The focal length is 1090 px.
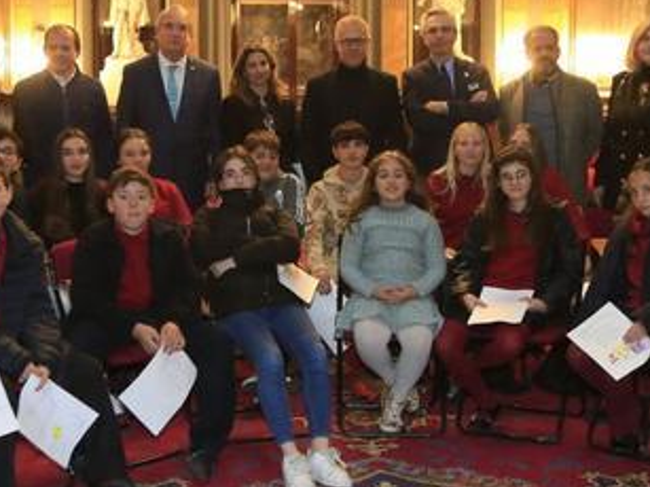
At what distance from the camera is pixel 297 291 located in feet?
16.5

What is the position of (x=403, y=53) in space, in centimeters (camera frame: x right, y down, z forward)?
(115, -278, 1590)

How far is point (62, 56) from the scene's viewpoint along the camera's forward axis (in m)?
6.53

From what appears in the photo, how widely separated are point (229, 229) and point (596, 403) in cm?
194

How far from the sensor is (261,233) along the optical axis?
5225 mm

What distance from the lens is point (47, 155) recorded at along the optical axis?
21.9ft

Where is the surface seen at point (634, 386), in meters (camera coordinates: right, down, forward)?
(1.36, 0.63, 4.83)

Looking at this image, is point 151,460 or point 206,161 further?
point 206,161

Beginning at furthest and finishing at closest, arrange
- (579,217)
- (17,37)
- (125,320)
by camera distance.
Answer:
(17,37), (579,217), (125,320)

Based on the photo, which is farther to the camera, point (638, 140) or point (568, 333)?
point (638, 140)

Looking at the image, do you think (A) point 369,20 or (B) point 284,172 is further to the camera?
(A) point 369,20

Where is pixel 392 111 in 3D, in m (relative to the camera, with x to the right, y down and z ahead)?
(0.42, -0.83, 6.79)

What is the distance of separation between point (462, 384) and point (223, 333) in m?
1.20

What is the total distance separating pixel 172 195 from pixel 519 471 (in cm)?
231

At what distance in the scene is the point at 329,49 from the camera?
641 inches

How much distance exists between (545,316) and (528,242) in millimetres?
435

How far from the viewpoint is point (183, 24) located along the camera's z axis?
6419mm

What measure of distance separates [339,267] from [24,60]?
435 inches

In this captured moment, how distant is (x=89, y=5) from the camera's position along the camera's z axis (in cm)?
1590

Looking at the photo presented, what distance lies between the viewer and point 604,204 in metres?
7.20

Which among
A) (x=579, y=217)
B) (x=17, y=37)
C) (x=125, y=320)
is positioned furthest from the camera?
(x=17, y=37)

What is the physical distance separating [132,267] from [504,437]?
194 cm

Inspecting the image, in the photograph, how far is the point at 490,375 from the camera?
540 cm
